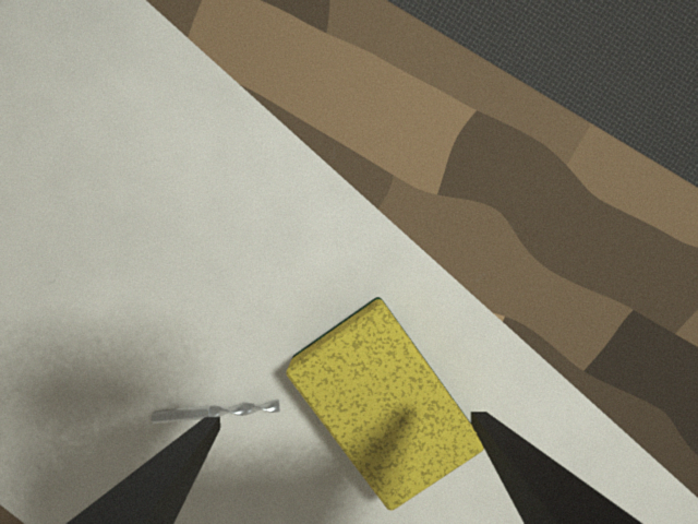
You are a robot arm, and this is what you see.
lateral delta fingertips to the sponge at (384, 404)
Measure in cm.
The sideways correction needed to align the end effector with the sponge at (384, 404) is 2.0 centimetres right.
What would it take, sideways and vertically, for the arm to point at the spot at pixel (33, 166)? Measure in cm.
Lining the jaws up with the spot at pixel (33, 166) requires a translation of 16.9 centimetres left and 10.5 centimetres up.
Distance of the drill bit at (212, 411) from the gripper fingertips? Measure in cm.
The distance separating the drill bit at (212, 411) from the fingertips is 10.7 centimetres.
